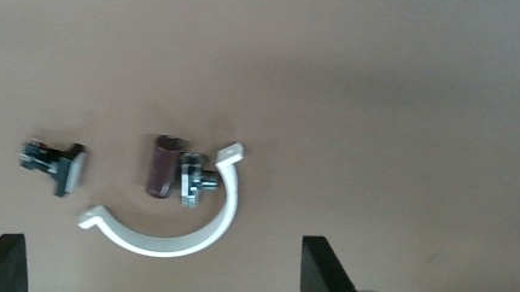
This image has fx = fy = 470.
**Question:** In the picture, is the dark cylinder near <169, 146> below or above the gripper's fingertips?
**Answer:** above

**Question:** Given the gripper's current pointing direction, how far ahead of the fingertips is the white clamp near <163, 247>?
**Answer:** 35.2 centimeters

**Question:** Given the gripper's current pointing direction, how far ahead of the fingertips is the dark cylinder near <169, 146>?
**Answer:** 31.2 centimeters

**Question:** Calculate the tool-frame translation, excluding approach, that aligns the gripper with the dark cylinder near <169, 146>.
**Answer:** left by 1.4 centimeters, down by 2.8 centimeters

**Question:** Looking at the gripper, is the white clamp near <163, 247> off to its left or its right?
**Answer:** left

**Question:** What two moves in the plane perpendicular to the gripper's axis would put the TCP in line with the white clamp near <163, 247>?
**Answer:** left by 2.4 centimeters, down by 15.4 centimeters

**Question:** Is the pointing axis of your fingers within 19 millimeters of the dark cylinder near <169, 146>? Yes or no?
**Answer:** no

